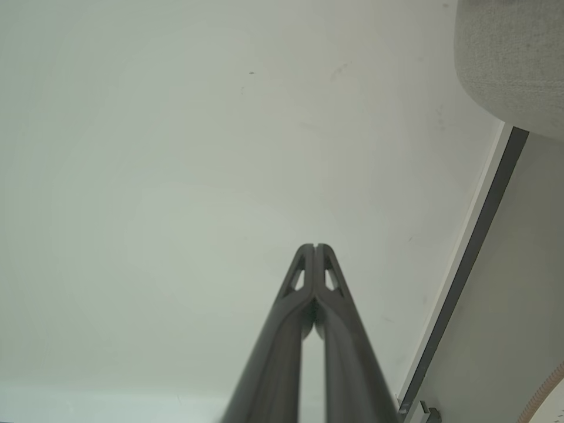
(1) Quick one: depth of the surface at (154, 350) (cm)?
Solution: The camera is 89cm from the surface at (154, 350).
(2) Which of the surface at (166, 76) and the surface at (536, 89) is the camera farther from?
Solution: The surface at (166, 76) is the farther one.
(3) What's the front-to-back distance from the surface at (117, 92) to the surface at (57, 326), relative to the camera (cm)?
Solution: The surface at (57, 326) sits 27cm further back.
(4) Let me check the distance from the surface at (71, 200) to the surface at (154, 350). [cm]
Solution: approx 49cm
